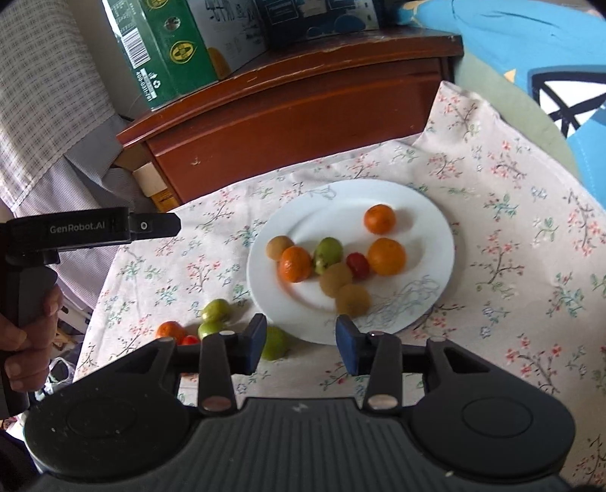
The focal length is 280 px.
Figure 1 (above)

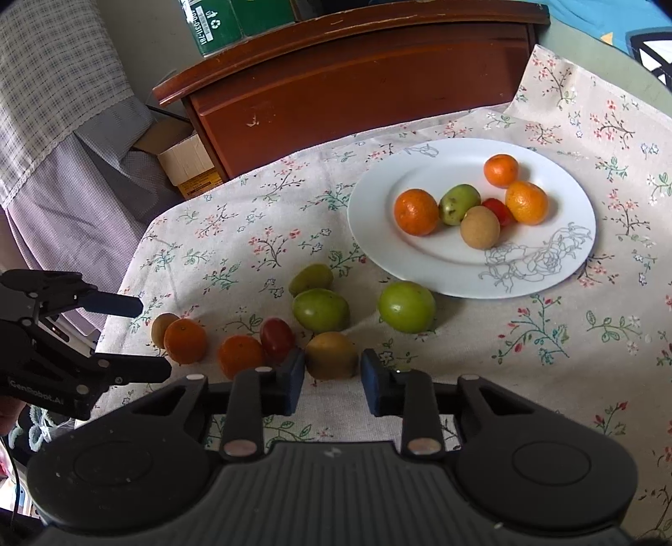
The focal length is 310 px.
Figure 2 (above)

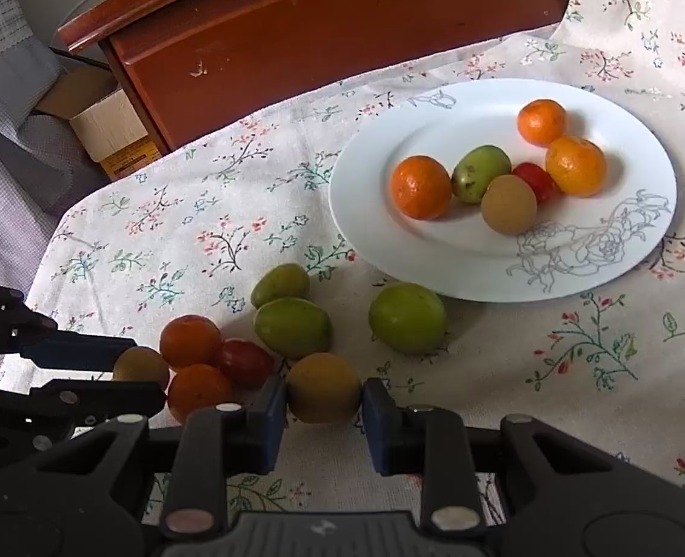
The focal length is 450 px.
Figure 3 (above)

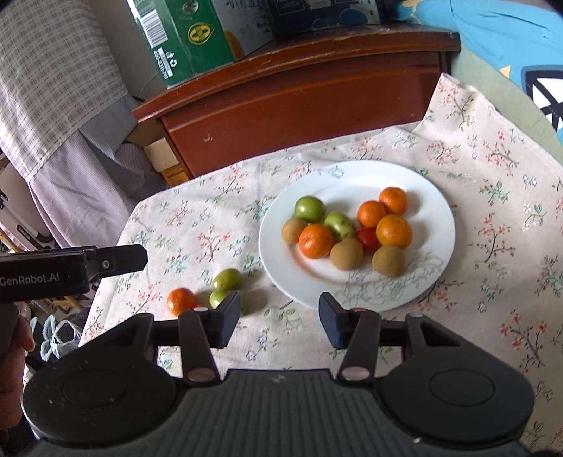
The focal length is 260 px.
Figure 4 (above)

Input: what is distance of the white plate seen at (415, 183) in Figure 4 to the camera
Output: 10.5 inches.
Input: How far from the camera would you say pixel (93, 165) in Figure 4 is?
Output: 18.0 inches.
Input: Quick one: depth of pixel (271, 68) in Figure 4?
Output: 11.1 inches.
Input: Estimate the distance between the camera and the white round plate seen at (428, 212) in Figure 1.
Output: 10.5 inches.
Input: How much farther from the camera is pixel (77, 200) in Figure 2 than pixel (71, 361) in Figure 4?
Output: 13.6 inches.
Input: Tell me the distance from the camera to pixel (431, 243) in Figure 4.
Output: 8.5 inches.
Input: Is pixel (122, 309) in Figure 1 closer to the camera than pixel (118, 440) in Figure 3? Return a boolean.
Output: False
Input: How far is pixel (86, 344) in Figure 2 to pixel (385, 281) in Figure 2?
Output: 32.9 inches.
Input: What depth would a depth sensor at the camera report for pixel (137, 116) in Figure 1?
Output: 26.4 inches.
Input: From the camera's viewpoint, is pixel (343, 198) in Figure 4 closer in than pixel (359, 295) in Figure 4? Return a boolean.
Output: False
